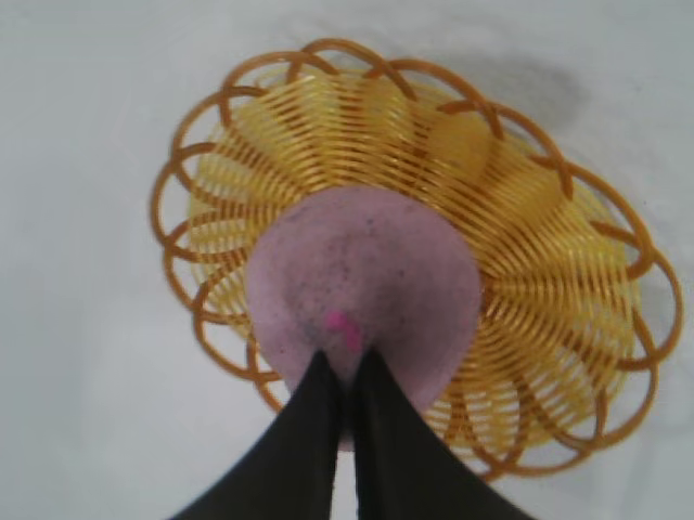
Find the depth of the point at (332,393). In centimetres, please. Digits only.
10.1
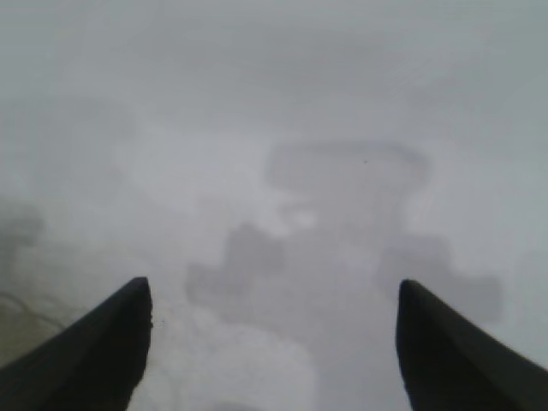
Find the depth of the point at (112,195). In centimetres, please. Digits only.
28.0
